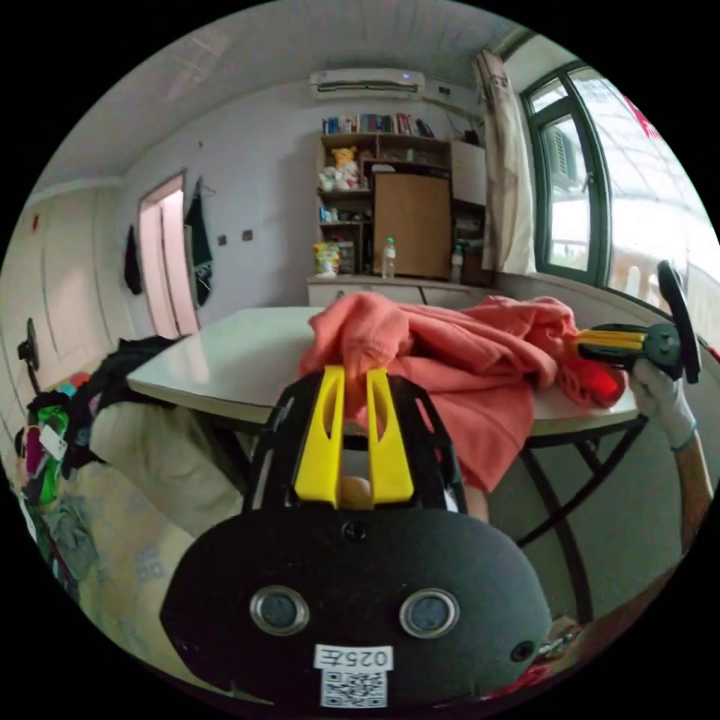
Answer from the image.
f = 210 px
sensor-to-point (213, 316) distance:
1828 mm
range to point (422, 199):
1105 mm
measured depth of point (476, 198):
1046 mm
camera range to point (529, 230):
808 mm
Distance (point (354, 223), point (355, 191)):
232 mm
3D dist point (213, 316) to point (529, 230):
2713 mm
measured depth of point (355, 191):
1142 mm
